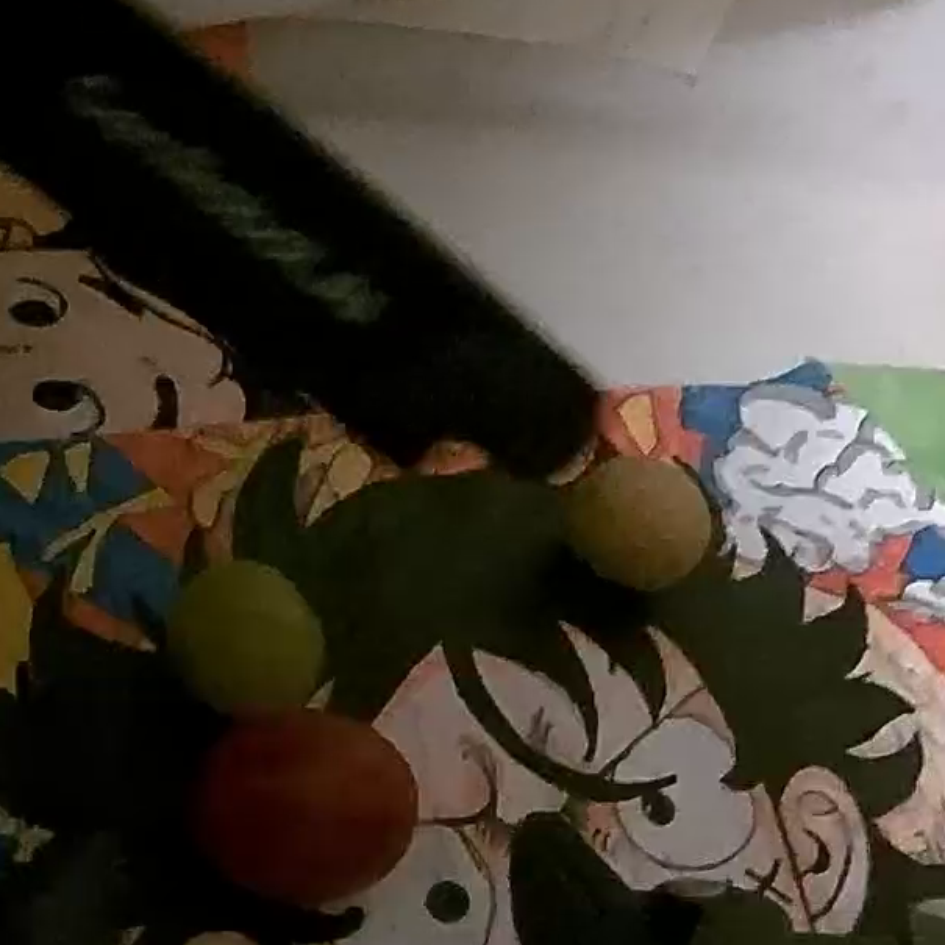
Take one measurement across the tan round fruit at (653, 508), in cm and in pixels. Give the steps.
Actual span ~ 2.7 cm
Edge pixels: (587, 563), (691, 478)
Apparent span = sqrt((691 - 587)**2 + (563 - 478)**2) = 134 px
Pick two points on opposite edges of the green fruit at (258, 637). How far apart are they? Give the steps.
Actual span ~ 2.6 cm
Edge pixels: (167, 637), (324, 637)
Apparent span = 324 - 167 = 157 px
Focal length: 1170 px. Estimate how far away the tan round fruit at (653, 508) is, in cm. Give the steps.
Depth = focal length * actual span / apparent span = 1170 * 2.7 / 134 = 23.6 cm
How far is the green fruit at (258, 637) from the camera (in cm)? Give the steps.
Depth = focal length * actual span / apparent span = 1170 * 2.6 / 157 = 19.4 cm
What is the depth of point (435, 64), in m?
0.338
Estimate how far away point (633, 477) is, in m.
0.226
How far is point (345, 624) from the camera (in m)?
0.214
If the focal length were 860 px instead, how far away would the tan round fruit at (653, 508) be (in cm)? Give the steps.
Depth = focal length * actual span / apparent span = 860 * 2.7 / 134 = 17.3 cm
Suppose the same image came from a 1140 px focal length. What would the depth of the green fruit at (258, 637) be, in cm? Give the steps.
Depth = focal length * actual span / apparent span = 1140 * 2.6 / 157 = 18.9 cm
